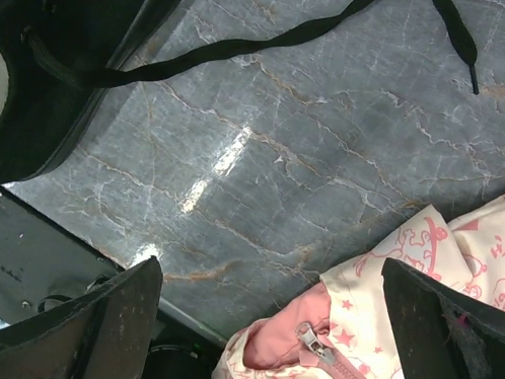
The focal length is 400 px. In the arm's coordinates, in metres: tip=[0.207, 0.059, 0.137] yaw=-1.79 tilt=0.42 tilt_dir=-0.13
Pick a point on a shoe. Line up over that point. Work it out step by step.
Shoe: at (65, 29)
Going straight down, the gripper lands at: (279, 164)
Gap right in the image ≈ -0.103 m
Gap up in the image ≈ 0.082 m
Image right, in the arm's axes = (cos(yaw), sin(yaw)) = (cos(-1.79), sin(-1.79)) = (-0.217, -0.976)
Image up, in the arm's axes = (-sin(yaw), cos(yaw)) = (0.976, -0.217)
Move = gap right * image right + gap up * image up = -0.103 * (-0.217, -0.976) + 0.082 * (0.976, -0.217) = (0.102, 0.083) m
New position = tip + move = (0.207, 0.059) + (0.102, 0.083) = (0.309, 0.142) m
Length of the move = sqrt(0.102^2 + 0.083^2) = 0.132 m
Lined up already (within 0.02 m)? 0.132 >= 0.02, so no
